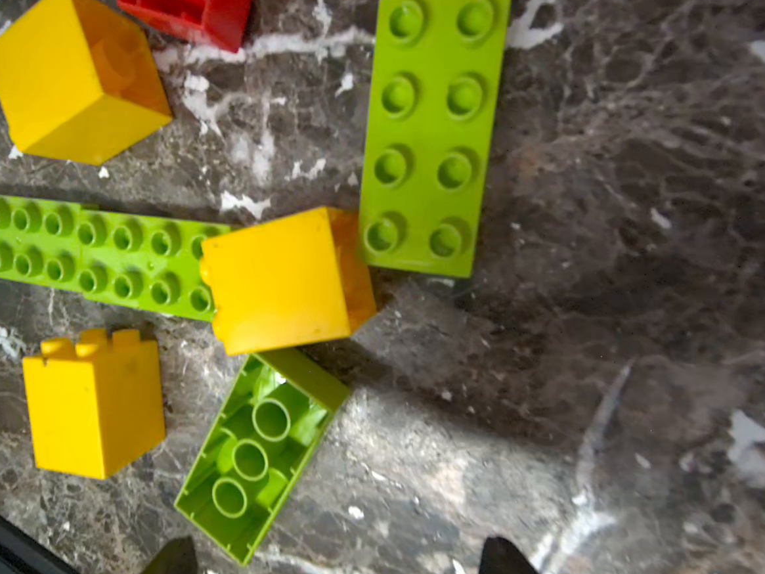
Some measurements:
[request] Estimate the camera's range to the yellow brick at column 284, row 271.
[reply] It's roughly 11.8 cm from the lens.
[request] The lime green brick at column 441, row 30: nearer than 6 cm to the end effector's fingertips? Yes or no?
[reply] No.
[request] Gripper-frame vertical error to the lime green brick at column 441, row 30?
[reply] Move 9.6 cm up.
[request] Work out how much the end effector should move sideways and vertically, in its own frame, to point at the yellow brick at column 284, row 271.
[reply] It's 1.2 cm left and 4.3 cm up in the gripper's frame.
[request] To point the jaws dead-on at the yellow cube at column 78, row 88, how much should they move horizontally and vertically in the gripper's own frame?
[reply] The sideways and vertical offset from the gripper's axis to the yellow cube at column 78, row 88 is 7.3 cm left and 8.4 cm up.
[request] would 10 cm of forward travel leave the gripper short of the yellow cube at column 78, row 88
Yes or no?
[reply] No.
